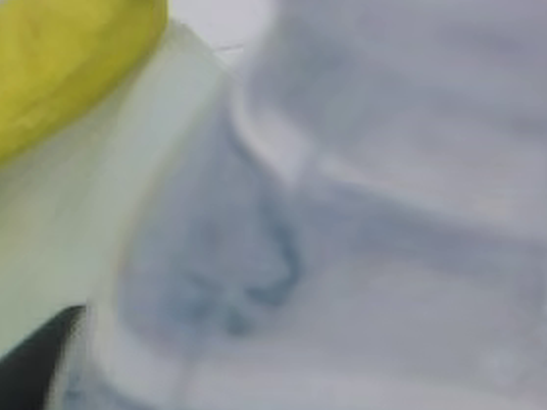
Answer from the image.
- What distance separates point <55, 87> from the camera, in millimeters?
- Depth: 244 mm.
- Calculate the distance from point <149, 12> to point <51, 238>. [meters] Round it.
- 0.07 m
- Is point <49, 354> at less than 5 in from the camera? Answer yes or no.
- yes
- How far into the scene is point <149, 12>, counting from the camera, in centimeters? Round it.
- Looks like 24 cm.
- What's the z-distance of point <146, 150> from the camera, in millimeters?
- Around 252 mm.
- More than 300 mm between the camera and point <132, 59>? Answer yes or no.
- no
